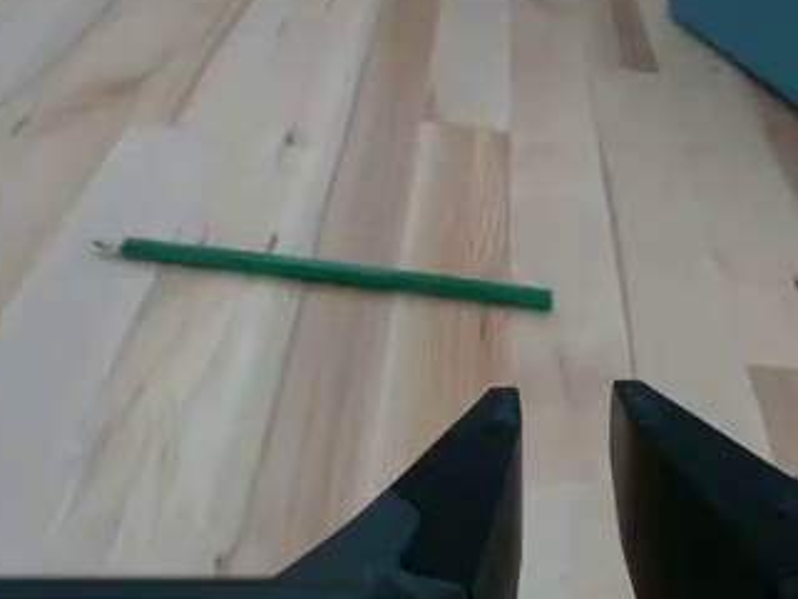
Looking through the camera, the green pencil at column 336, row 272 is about 30.7 centimetres away.
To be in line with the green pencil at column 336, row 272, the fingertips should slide 6.8 centimetres left.
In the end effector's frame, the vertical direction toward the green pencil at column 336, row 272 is down.
